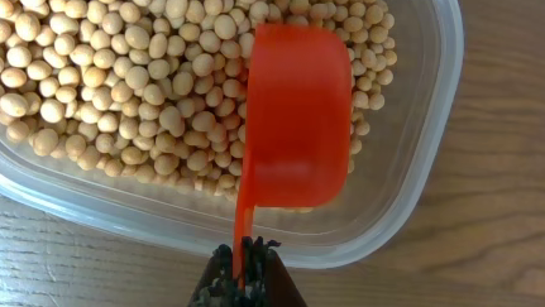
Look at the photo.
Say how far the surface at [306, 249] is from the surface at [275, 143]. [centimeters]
About 5.8cm.
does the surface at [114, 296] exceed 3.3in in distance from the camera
Yes.
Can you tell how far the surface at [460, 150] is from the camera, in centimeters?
About 26.6cm.
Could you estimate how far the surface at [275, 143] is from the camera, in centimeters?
About 10.5cm.
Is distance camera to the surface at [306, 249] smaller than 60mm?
No.
